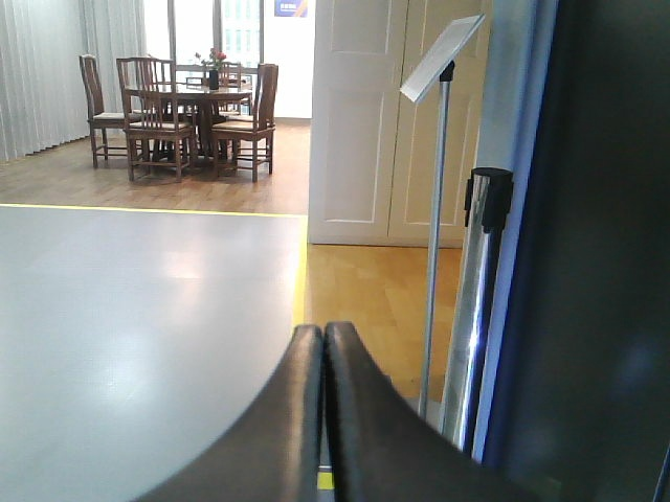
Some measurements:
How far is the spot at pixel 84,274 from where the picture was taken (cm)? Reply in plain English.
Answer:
The spot at pixel 84,274 lies at roughly 276.2cm from the camera.
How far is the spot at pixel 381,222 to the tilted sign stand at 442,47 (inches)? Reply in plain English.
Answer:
A straight line from the spot at pixel 381,222 to the tilted sign stand at 442,47 would be 81.7in long.
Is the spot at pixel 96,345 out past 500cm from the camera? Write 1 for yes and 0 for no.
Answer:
0
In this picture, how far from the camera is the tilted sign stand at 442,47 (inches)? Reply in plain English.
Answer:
The camera is separated from the tilted sign stand at 442,47 by 45.0in.
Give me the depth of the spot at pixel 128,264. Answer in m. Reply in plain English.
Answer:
The depth of the spot at pixel 128,264 is 2.915m.
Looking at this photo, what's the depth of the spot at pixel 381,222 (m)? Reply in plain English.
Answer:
The spot at pixel 381,222 has a depth from the camera of 3.187m.
